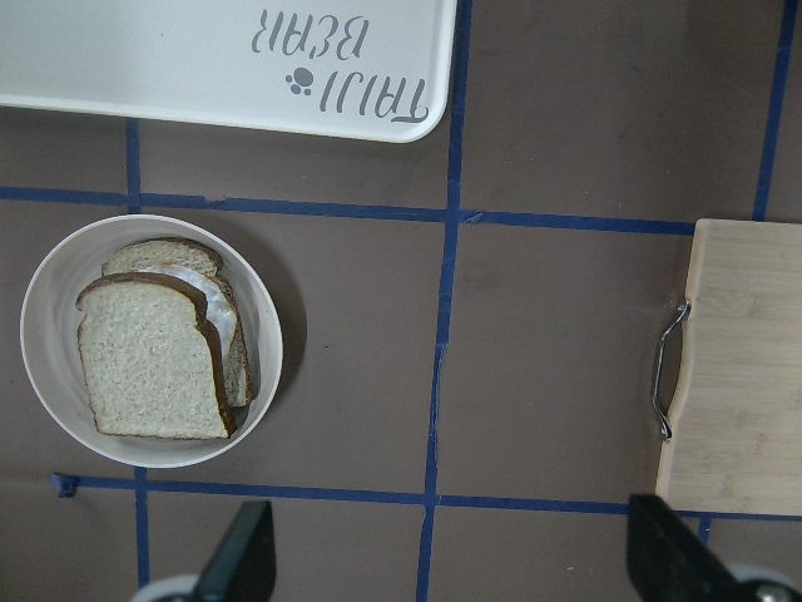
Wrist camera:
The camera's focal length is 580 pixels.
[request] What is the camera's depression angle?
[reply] 79°
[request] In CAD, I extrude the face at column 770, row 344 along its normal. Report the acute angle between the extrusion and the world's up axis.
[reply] 0°
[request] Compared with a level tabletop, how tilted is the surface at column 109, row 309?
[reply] 12°
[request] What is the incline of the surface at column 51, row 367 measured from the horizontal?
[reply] 48°
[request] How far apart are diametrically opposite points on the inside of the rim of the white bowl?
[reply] 19.0 cm
